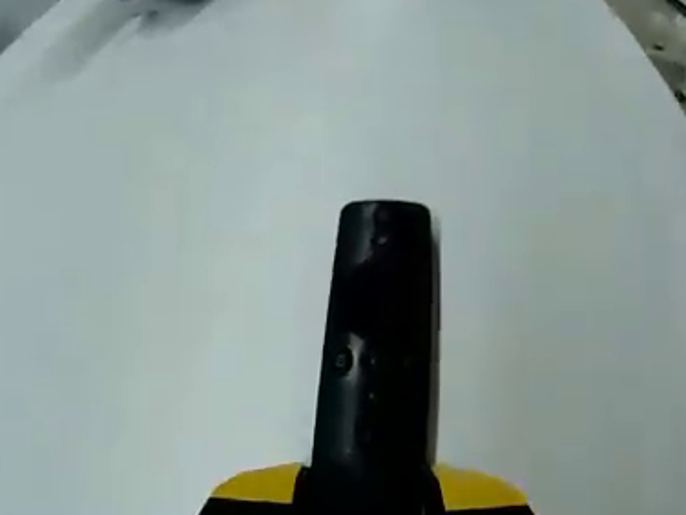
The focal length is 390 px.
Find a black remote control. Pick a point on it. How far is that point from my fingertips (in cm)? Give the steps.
Where the fingertips would meet: at (364, 422), depth ≈ 12.4 cm
Black remote control: at (365, 475), depth ≈ 10.3 cm
Forward = object depth - fingertip depth = 10.3 - 12.4 = -2.1 cm
Right of the fingertips ≈ 0.1 cm
Down from the fingertips ≈ 0.9 cm
Straight-line distance = √(forward² + right² + down²) = √((-2.1)² + 0.1² + 0.9²) = 2.3 cm
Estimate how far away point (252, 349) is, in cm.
14.4
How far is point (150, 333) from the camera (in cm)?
14.9
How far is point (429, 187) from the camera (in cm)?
17.4
